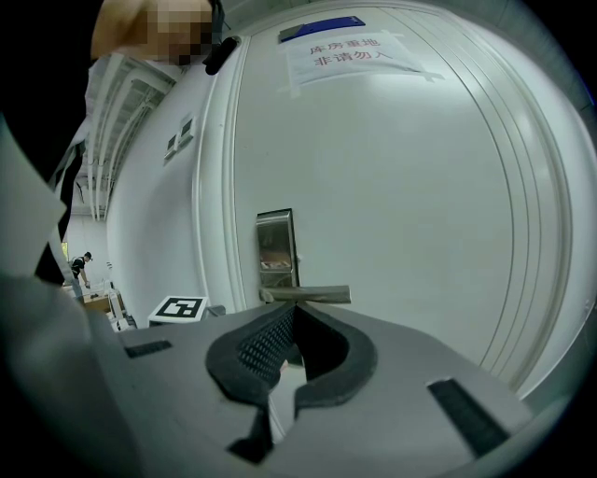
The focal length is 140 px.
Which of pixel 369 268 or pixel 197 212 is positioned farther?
pixel 197 212

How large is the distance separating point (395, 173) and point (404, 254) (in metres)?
0.126

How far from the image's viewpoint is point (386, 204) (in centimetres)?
19.2

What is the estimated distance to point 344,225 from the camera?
0.213 meters

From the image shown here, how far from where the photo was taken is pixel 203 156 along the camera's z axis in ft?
0.914

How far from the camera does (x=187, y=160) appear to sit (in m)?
0.335

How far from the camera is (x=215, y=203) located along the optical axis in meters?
0.278

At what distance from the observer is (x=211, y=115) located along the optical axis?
278 mm

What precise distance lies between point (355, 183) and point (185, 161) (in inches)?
19.15

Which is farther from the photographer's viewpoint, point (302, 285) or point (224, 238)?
point (224, 238)

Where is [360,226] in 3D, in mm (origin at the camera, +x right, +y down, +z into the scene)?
(94, -12, 206)

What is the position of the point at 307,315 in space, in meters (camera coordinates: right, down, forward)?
(0.005, 0.053, 0.085)

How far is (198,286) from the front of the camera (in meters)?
0.322

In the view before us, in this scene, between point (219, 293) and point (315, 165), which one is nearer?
point (315, 165)

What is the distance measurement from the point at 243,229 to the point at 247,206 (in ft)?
0.150

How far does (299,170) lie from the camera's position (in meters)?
0.233

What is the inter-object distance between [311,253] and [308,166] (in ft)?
0.487

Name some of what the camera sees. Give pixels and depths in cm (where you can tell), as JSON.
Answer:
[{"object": "paper notice", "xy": [345, 56]}, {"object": "plate", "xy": [275, 246], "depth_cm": 24.1}]
